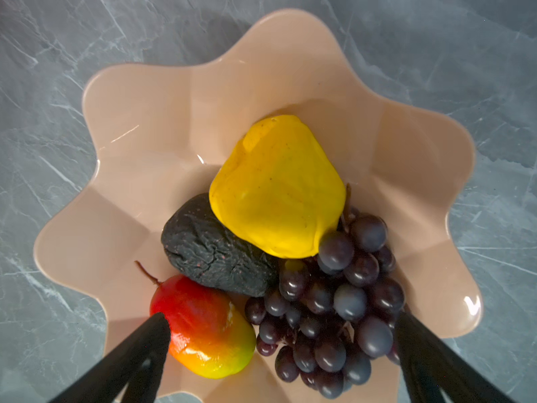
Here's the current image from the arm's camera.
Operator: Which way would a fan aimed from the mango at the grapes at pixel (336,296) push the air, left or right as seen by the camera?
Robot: right
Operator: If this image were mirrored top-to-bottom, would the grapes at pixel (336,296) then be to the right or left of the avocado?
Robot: right
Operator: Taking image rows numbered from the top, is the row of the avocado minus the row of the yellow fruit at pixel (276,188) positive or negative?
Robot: positive
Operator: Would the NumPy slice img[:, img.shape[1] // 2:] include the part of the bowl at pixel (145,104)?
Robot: no
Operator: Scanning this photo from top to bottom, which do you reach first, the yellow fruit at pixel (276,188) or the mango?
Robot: the yellow fruit
